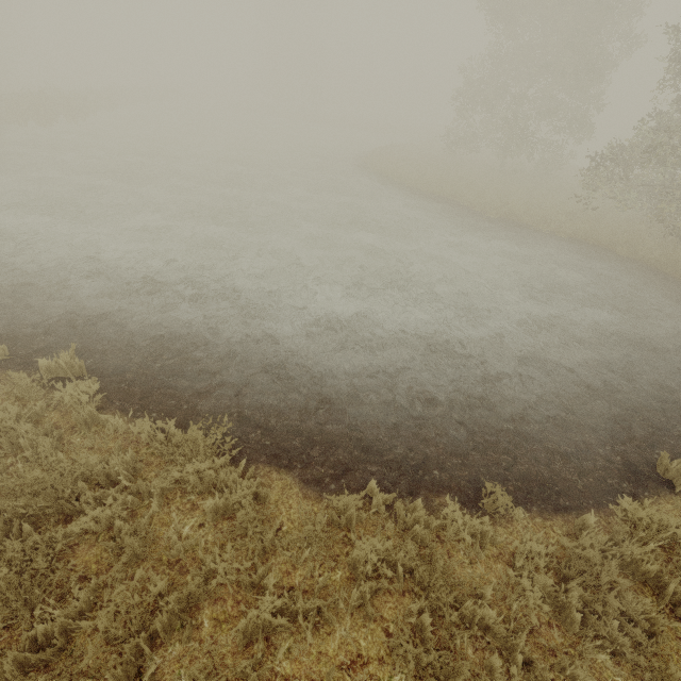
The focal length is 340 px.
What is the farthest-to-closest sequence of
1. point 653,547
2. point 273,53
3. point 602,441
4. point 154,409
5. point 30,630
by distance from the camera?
point 273,53, point 602,441, point 154,409, point 653,547, point 30,630

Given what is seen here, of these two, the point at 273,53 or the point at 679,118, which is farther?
the point at 273,53

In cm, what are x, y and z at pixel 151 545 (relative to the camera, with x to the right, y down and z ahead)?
(-192, 208, 346)

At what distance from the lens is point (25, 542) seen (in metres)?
3.03

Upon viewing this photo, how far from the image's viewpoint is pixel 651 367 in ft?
23.5

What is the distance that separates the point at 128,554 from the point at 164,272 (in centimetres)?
669

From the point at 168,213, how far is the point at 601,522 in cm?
1371

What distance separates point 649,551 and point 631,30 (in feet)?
94.7

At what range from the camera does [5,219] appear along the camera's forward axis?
9844 mm

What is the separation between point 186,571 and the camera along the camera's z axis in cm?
331

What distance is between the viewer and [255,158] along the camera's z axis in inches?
873

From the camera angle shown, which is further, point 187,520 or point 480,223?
point 480,223

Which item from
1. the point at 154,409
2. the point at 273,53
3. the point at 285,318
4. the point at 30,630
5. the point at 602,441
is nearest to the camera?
the point at 30,630

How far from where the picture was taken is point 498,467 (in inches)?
185

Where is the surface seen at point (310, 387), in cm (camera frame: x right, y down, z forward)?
(-50, 78, 559)

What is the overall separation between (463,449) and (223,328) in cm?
480

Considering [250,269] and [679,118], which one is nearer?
[250,269]

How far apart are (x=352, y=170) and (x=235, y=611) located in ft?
75.4

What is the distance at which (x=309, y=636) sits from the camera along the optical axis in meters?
2.84

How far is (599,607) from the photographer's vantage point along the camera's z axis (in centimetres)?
319

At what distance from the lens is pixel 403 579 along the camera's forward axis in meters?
3.46

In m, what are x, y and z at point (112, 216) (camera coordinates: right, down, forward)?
(-7.37, -4.00, 11.00)
